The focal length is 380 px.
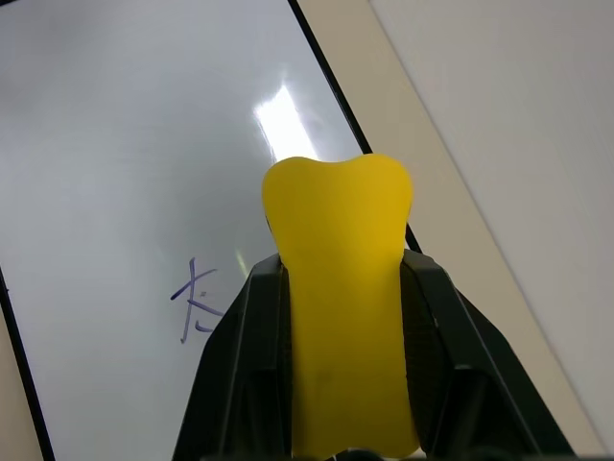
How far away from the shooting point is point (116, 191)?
185mm

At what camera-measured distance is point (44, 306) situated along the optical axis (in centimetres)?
17.9

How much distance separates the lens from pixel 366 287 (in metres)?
0.085

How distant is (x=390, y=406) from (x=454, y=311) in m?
0.025

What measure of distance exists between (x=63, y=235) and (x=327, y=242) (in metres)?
0.156

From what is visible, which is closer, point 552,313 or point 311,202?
point 311,202

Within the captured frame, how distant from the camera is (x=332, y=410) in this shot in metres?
0.077

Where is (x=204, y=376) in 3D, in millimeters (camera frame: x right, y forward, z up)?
(-16, 63, -24)

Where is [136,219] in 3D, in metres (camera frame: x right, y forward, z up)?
(-0.080, 0.184, 0.005)

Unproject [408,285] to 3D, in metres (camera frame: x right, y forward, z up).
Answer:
(0.023, 0.081, -0.012)

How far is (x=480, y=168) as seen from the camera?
8.04 inches

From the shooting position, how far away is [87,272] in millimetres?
181

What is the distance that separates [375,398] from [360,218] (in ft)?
0.128

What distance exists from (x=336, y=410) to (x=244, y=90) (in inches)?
6.26

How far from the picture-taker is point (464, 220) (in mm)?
201

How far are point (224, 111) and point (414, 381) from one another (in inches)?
6.19

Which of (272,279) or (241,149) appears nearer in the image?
(272,279)

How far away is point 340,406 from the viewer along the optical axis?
77 millimetres

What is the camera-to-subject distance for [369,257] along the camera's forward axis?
86mm

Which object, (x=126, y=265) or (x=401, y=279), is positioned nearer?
(x=401, y=279)
